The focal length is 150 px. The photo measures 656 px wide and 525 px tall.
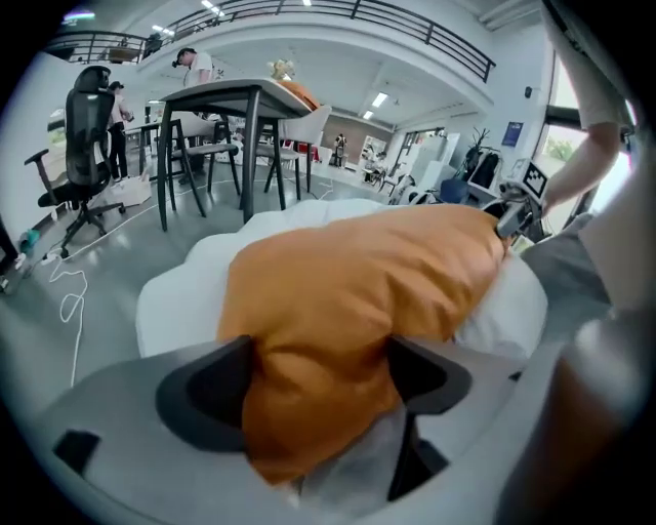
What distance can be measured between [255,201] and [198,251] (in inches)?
40.09

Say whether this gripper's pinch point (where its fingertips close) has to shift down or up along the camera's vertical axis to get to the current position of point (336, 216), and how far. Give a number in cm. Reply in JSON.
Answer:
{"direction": "up", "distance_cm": 22.8}

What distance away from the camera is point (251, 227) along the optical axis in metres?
0.53

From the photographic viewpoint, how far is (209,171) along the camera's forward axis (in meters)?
1.07

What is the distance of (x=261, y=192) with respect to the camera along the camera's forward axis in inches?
54.12

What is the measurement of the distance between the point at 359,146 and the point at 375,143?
26.92 inches

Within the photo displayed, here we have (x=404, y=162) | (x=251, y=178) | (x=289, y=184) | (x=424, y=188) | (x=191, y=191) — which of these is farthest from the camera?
(x=404, y=162)

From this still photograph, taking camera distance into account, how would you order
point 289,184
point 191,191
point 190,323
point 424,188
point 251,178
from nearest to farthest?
point 190,323, point 251,178, point 191,191, point 289,184, point 424,188

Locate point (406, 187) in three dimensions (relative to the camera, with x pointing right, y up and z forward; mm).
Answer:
(1089, 1030, 1863)

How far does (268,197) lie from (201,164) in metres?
1.35

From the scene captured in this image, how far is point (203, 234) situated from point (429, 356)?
1115 millimetres

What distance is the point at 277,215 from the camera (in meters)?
0.58

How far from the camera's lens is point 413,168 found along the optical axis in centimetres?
319.4

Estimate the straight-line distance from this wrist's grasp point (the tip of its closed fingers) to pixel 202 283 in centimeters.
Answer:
34.0

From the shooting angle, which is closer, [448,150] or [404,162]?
[448,150]

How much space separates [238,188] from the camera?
1188 millimetres

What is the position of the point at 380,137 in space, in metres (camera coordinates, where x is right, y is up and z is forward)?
(2.175, 5.022, 5.069)

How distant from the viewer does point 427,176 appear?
258.0 cm

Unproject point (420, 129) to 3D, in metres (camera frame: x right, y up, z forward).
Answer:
(3.321, 4.696, 3.965)

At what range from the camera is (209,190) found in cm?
117.2

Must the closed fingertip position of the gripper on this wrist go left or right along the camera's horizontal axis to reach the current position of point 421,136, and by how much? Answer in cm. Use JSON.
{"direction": "right", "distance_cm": 324.5}

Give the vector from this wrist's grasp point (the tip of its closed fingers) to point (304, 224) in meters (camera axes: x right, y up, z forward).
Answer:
(-0.090, 0.196, 0.455)

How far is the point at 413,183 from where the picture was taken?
1789mm

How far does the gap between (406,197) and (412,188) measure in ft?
0.53

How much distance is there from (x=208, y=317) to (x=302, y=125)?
103.4cm

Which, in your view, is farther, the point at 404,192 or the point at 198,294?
the point at 404,192

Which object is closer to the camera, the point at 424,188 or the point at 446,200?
the point at 446,200
